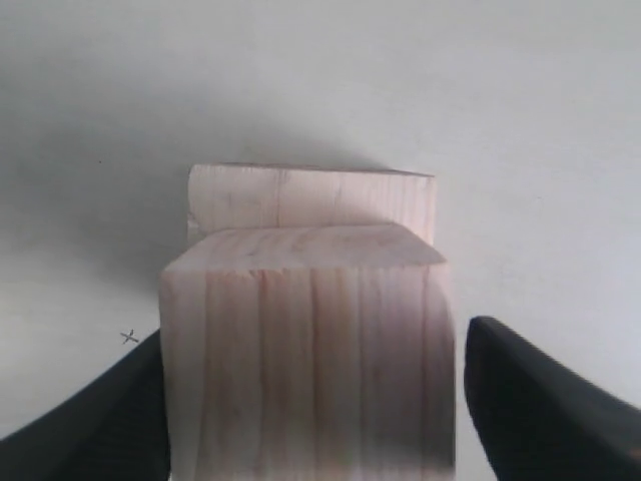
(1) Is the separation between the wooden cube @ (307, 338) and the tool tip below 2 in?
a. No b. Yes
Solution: b. Yes
